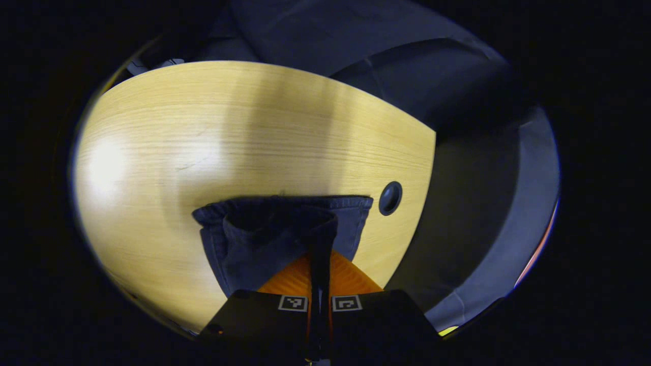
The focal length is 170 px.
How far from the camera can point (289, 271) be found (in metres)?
0.105

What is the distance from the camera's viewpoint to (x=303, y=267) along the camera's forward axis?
11.2cm

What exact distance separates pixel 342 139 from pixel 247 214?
151 millimetres

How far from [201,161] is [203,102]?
0.225 feet

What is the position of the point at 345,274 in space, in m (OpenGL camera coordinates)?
(0.015, -0.074, -0.102)

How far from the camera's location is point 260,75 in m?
0.126

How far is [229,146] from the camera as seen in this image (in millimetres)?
137

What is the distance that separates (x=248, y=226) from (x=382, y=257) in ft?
1.029

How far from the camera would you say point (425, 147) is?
31.1 centimetres

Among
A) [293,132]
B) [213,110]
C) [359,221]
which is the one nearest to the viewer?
[213,110]

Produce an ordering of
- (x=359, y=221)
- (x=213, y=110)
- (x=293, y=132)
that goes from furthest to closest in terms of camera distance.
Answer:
(x=359, y=221), (x=293, y=132), (x=213, y=110)

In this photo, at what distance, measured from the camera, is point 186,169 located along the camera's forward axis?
0.387 ft

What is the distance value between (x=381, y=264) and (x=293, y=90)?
0.422 metres

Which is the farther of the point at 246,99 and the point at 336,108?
the point at 336,108

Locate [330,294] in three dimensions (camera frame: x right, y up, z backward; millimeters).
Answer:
(4, -74, -77)

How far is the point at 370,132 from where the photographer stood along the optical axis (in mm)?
219

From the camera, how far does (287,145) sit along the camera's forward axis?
16.6cm

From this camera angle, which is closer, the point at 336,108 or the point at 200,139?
the point at 200,139

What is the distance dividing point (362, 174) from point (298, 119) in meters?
0.126

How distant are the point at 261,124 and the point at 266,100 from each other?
0.031 metres

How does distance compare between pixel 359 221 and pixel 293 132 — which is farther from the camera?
pixel 359 221

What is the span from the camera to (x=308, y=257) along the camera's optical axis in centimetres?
12.8

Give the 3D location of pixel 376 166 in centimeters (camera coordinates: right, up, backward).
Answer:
(8.1, 3.4, -24.2)
